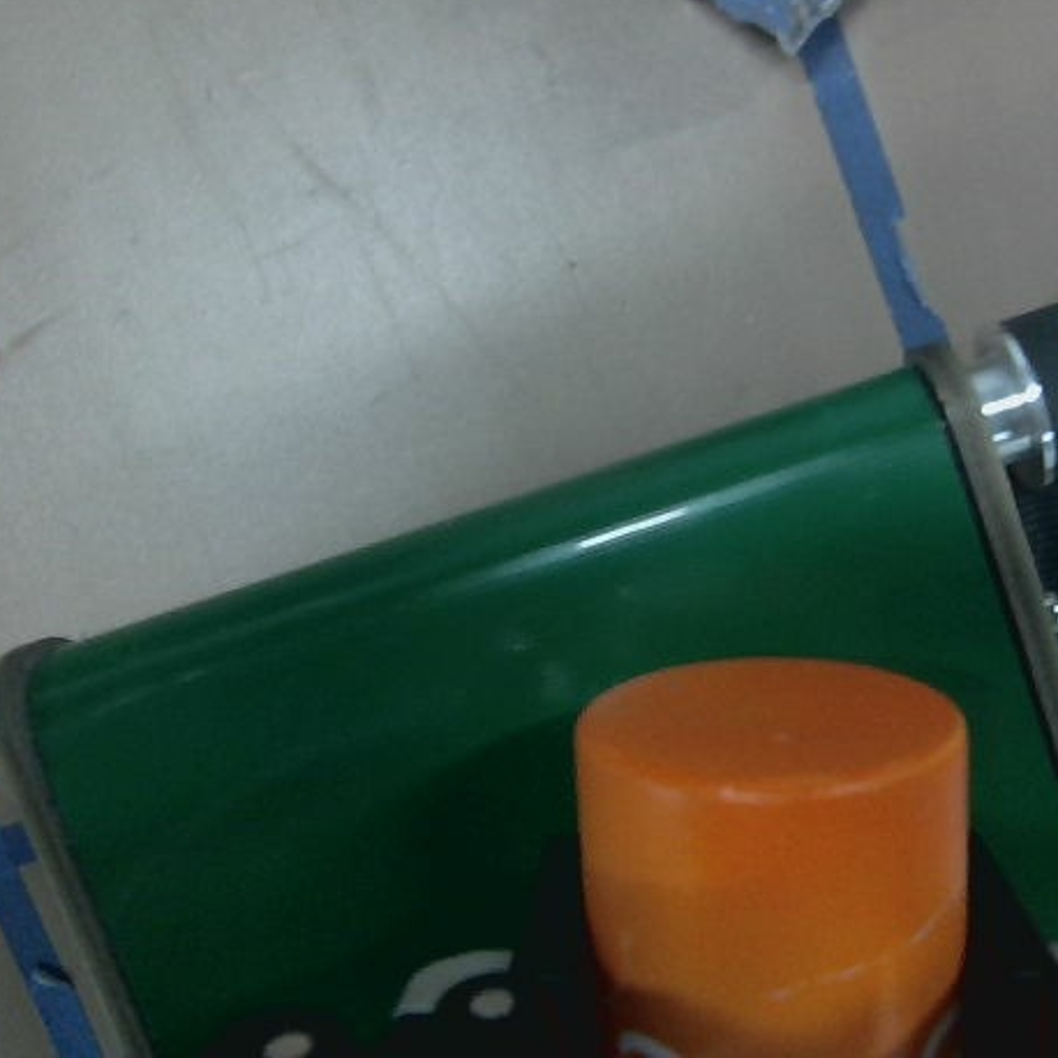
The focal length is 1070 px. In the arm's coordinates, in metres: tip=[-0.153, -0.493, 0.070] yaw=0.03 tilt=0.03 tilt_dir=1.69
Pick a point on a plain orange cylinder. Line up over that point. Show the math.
Plain orange cylinder: pixel (775, 802)
Going straight down, the gripper lands at: (735, 733)
Error right in the picture ≈ -0.001 m
Error up in the picture ≈ 0.033 m (as if seen from straight overhead; perspective puts the point's pixel below the landing spot)
Picture right, in the arm's axes = (cos(yaw), sin(yaw)) = (cos(0.03), sin(0.03)) = (1.000, 0.030)
Picture up, in the arm's axes = (-sin(yaw), cos(yaw)) = (-0.030, 1.000)
Move = error right × picture right + error up × picture up = -0.001 × (1.000, 0.030) + 0.033 × (-0.030, 1.000) = (-0.002, 0.033) m
New position = tip + move = (-0.153, -0.493) + (-0.002, 0.033) = (-0.155, -0.460) m
Length of the move = √((-0.002)² + 0.033²) = 0.033 m
Already lined up (within 0.02 m)? 0.033 ≥ 0.02, so no
